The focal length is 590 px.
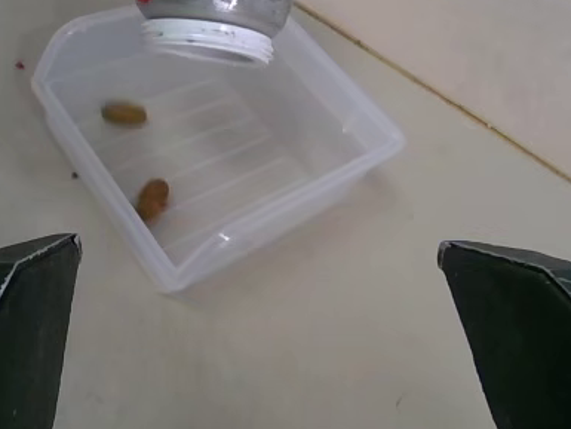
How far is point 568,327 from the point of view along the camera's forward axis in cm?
7.5

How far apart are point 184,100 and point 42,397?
20.2 cm

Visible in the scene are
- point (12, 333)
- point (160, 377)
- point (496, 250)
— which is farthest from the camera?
point (160, 377)

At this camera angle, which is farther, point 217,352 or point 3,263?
point 217,352

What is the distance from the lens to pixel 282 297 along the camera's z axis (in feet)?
0.746

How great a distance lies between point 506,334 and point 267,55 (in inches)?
4.22

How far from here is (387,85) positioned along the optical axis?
0.328 metres

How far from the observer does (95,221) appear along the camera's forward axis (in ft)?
0.712

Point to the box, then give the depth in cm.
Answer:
(335,128), 27.7 cm

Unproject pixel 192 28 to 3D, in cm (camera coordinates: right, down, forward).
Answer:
(-2.5, -5.0, 15.5)

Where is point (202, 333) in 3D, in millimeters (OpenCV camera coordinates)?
(-30, 43, 209)

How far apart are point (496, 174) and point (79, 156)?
21.7 centimetres

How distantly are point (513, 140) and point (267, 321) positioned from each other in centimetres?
20.0

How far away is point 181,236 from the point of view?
0.730 ft

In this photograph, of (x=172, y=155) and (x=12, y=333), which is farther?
(x=172, y=155)

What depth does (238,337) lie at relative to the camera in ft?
0.700

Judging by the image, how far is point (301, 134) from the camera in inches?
10.85

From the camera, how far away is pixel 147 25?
159mm
